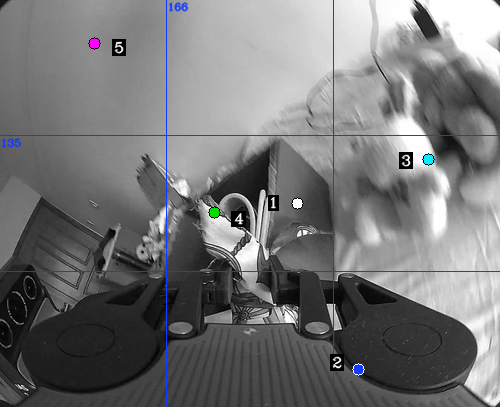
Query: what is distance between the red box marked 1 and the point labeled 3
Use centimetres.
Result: About 16 cm
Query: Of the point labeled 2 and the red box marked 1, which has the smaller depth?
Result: The point labeled 2
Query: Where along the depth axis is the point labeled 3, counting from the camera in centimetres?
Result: About 16 cm
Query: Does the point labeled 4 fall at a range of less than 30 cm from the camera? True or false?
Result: True
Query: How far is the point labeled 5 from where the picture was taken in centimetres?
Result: About 55 cm
